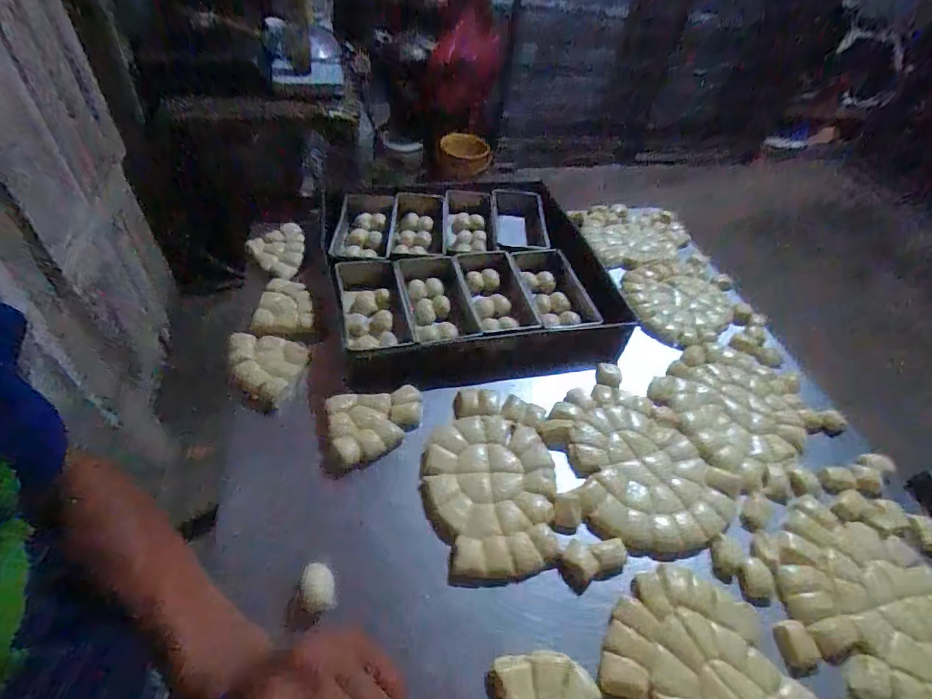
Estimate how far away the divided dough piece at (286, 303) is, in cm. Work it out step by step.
Edge pixels: (253, 314), (314, 314)
True size ≈ 9.8 cm
Size in the image = 314 - 253 = 61 px
Focal length ≈ 480 px
Depth = focal length · true size / size in the image = 480 · 9.8 / 61 = 77.1 cm
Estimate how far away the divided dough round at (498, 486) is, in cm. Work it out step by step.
Edge pixels: (487, 389), (487, 583)
True size ≈ 24.5 cm
Size in the image = 583 - 389 = 194 px
Depth = focal length · true size / size in the image = 480 · 24.5 / 194 = 60.6 cm
